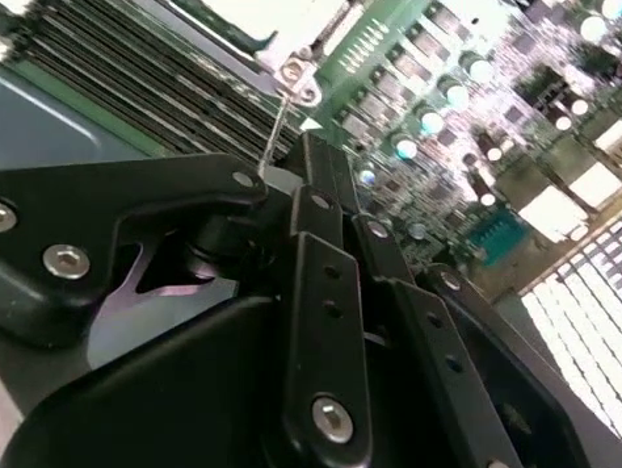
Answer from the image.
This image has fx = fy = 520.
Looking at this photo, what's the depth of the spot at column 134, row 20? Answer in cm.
18.6
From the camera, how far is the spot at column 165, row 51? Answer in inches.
7.6
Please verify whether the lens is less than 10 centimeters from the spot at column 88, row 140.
No
